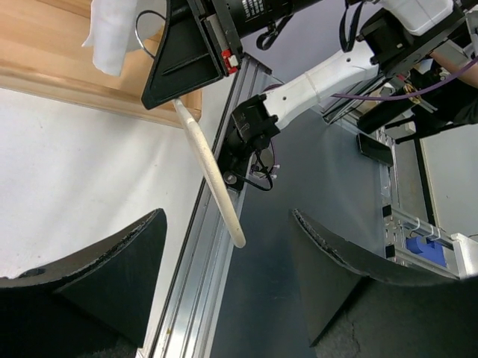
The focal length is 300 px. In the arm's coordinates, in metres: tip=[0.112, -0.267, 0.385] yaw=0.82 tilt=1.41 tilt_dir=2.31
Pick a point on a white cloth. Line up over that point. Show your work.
White cloth: at (112, 37)
Spot straight below the gripper: (123, 299)
Gap right in the image ≈ -0.101 m
Gap up in the image ≈ 0.291 m
Image right, in the arm's axes = (cos(yaw), sin(yaw)) = (cos(0.82), sin(0.82)) = (0.682, 0.731)
Image up, in the arm's axes = (-sin(yaw), cos(yaw)) = (-0.731, 0.682)
Move = gap right · image right + gap up · image up = -0.101 · (0.682, 0.731) + 0.291 · (-0.731, 0.682) = (-0.282, 0.125) m
New position = tip + move = (0.112, -0.267) + (-0.282, 0.125) = (-0.170, -0.142) m
Length of the move = √((-0.282)² + 0.125²) = 0.308 m
Lined up to begin with (within 0.02 m)? 0.308 ≥ 0.02, so no
